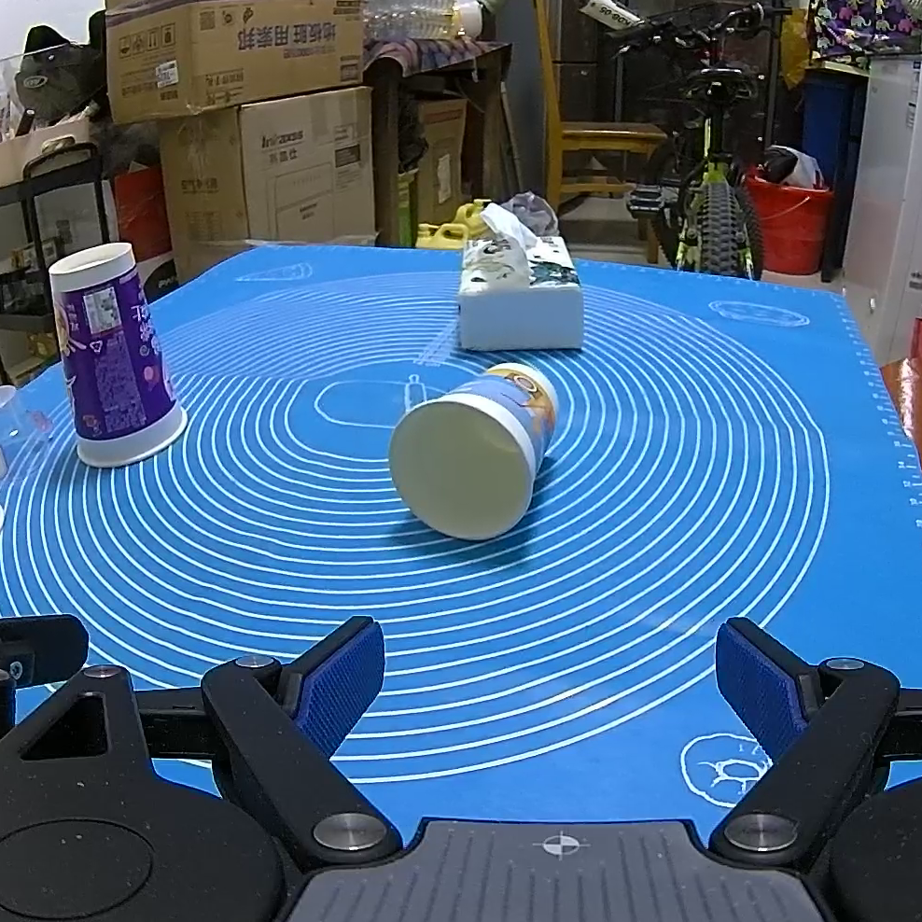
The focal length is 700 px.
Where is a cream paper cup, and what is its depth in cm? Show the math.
Position in the image: (467, 455)
Endpoints: (400, 421), (538, 468)
Size in the image = √((538 − 400)² + (468 − 421)²) = 146 px
True size ≈ 6.6 cm
Distance = focal length × true size ÷ size in the image = 700 × 6.6 ÷ 146 = 31.6 cm
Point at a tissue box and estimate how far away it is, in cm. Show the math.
Position in the image: (503, 312)
Endpoints: (458, 293), (581, 293)
Size in the image = 581 − 458 = 123 px
True size ≈ 8.7 cm
Distance = focal length × true size ÷ size in the image = 700 × 8.7 ÷ 123 = 49.5 cm
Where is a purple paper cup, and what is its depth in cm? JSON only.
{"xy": [124, 405], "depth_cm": 35.6}
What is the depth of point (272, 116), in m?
1.04
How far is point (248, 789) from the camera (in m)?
0.07
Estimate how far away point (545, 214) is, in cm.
192.7
